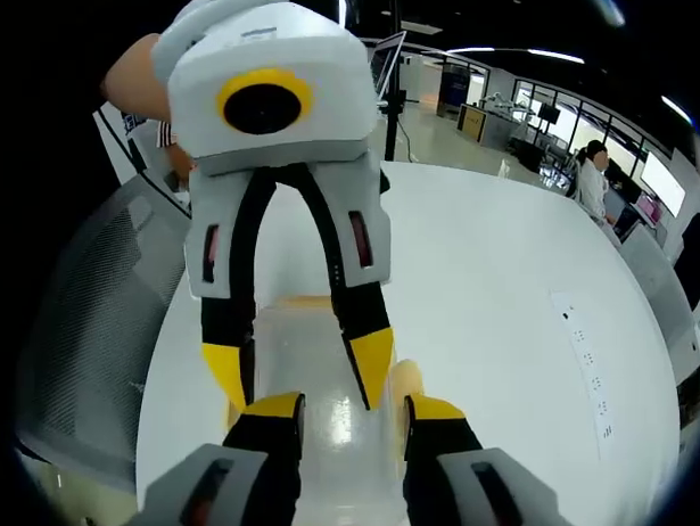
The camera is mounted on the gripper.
Which one is more in the foreground, the container located at (327, 442) or the surface at (235, 170)?
the surface at (235, 170)
is the surface at (471, 207) nearer to camera compared to the white table located at (497, 329)
Write 1 for yes and 0 for no.
0
I want the depth gap: how far behind the surface at (225, 196) is the surface at (417, 148) in cm?
258.8 cm
How far does the camera sit from the surface at (291, 260) in cm?
32.4 cm
Camera-to-surface at (508, 148) range in cm?
325.9 cm
How far is the surface at (470, 133) from me, looking through this camera in cm?
341.3 cm
